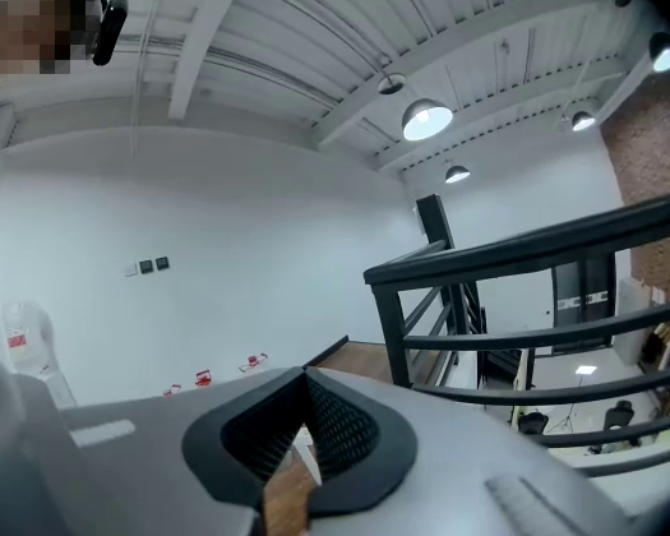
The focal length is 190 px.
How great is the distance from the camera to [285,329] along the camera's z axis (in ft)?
5.925

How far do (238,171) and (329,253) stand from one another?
1.419 metres

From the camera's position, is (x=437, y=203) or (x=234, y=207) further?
(x=234, y=207)

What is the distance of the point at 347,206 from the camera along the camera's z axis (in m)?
2.901

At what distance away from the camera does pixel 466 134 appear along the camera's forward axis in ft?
12.107

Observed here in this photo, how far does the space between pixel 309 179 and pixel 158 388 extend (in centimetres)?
269.9

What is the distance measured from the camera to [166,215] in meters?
1.154

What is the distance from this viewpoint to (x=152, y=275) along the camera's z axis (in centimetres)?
103.8

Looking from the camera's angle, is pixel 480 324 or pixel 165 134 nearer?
pixel 165 134

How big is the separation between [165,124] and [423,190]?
5.730 m

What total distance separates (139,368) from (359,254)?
2835 millimetres

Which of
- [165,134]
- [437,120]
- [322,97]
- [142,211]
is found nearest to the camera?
[142,211]

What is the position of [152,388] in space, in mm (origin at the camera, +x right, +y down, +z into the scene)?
(-1287, 888, 880)

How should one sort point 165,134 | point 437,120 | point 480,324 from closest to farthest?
point 165,134
point 437,120
point 480,324

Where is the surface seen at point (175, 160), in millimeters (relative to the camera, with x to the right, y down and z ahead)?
(-1358, -967, 1215)

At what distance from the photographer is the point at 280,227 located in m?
1.944

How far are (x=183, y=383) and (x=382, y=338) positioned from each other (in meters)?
2.795

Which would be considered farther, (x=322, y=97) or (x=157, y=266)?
(x=322, y=97)

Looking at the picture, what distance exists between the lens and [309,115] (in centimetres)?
223.2

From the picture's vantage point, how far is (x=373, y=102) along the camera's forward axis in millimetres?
1913

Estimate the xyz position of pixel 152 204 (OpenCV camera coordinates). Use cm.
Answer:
(-140.0, -51.1, 107.2)

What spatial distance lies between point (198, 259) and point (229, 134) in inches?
53.60

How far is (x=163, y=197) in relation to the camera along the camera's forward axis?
3.751 ft
